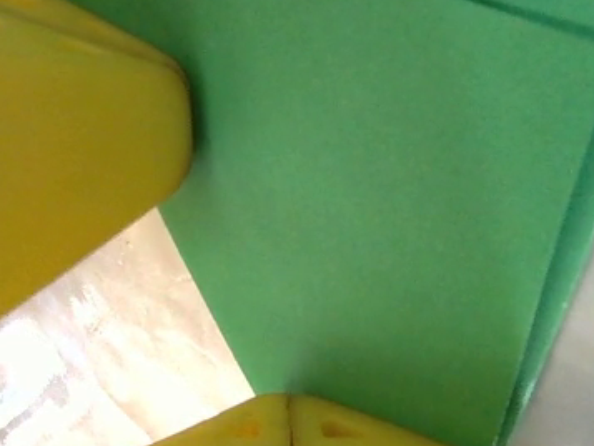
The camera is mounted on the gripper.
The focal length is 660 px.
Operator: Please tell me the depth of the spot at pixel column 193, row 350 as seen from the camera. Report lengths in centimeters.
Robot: 10.9 cm
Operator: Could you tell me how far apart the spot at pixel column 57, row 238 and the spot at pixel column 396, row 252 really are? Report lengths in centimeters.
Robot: 3.7 cm
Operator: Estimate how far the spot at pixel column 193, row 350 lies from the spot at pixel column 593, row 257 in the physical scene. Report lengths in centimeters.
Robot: 7.0 cm
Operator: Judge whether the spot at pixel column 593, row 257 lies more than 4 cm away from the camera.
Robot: yes
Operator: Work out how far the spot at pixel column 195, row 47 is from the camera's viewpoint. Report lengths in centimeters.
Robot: 8.0 cm
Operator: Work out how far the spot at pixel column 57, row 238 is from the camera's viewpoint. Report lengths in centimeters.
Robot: 7.2 cm
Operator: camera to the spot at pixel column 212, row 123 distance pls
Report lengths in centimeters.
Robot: 8.3 cm
